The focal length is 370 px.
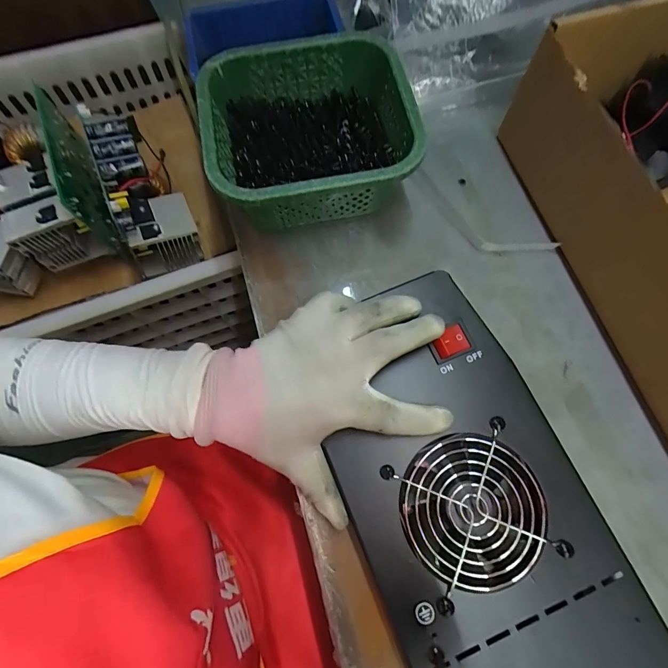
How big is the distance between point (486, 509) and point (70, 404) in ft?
0.948

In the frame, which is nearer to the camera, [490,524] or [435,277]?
[490,524]

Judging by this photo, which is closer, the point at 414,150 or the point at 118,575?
the point at 118,575

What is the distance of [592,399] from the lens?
29.2 centimetres

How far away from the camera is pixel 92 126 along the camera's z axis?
1.304 feet

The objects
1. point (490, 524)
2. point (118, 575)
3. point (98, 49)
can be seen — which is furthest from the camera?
point (98, 49)

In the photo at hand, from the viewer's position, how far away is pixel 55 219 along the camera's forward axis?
0.370 meters

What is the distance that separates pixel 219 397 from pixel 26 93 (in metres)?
0.691

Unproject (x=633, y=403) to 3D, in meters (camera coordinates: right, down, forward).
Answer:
(0.238, 0.055, 0.297)

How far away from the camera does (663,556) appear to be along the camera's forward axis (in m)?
0.253

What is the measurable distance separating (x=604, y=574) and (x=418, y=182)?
1.048 feet

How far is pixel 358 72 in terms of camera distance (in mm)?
337

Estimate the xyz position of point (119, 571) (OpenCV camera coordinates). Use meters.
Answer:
(-0.116, 0.128, 0.202)

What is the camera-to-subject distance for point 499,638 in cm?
22.2

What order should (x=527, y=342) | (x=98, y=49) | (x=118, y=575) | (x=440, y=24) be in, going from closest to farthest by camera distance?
1. (x=118, y=575)
2. (x=527, y=342)
3. (x=440, y=24)
4. (x=98, y=49)

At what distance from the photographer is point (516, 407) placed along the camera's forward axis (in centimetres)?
26.6

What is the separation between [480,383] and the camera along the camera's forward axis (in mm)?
268

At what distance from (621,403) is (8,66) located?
0.961 metres

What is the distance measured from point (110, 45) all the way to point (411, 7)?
52.0cm

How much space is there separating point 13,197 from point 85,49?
401mm

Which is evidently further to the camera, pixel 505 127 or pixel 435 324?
pixel 505 127

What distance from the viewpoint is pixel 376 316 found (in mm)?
258

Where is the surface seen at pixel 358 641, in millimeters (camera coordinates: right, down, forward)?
(16, 204, 249)
